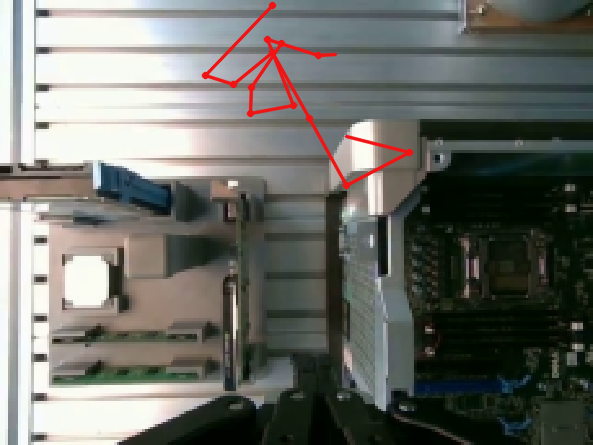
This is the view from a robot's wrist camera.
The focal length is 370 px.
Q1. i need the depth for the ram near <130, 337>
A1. Its depth is about 0.348 m.

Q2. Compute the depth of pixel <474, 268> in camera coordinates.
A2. Its depth is about 0.358 m.

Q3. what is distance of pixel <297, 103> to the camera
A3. 0.387 m, roughly.

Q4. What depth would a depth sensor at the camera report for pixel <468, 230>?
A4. Around 0.365 m.

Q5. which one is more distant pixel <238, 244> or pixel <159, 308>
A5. It's pixel <159, 308>.

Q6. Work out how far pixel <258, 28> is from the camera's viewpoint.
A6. The camera is 0.388 m from pixel <258, 28>.

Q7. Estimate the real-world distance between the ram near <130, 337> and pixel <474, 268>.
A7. My estimate is 0.343 m.

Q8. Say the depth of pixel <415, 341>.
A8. It's roughly 0.359 m from the lens.

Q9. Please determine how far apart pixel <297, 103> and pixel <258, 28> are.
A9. I get 0.092 m.

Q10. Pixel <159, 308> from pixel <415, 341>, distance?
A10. Around 0.257 m.

